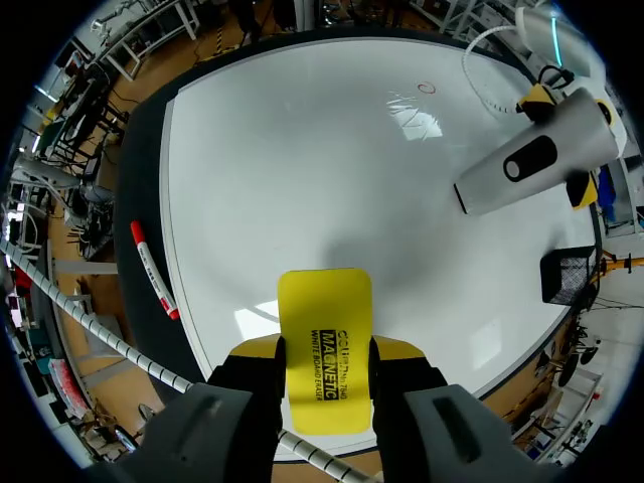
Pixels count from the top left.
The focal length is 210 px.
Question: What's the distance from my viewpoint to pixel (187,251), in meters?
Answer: 0.196 m

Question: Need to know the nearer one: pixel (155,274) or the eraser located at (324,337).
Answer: the eraser located at (324,337)

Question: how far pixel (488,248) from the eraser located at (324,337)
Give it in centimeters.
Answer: 21.6 cm

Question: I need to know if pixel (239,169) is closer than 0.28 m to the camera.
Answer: yes

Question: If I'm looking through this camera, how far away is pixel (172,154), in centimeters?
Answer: 20.6 cm

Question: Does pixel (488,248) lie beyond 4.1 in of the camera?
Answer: yes

